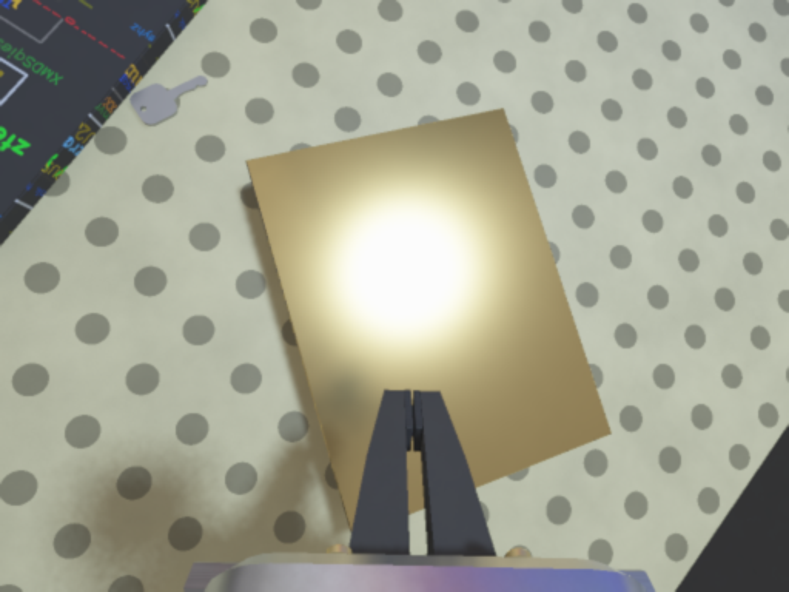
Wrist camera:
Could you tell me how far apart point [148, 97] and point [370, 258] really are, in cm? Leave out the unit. 18.9
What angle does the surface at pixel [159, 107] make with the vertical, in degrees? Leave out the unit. 90
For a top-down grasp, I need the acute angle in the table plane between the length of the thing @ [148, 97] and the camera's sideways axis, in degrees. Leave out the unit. 35
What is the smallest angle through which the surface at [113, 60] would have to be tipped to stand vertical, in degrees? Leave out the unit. 90
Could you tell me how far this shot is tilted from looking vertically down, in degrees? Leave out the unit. 12
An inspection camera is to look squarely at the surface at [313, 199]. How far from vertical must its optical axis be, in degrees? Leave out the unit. 0
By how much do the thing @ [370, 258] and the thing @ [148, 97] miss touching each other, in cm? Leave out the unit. 7.0
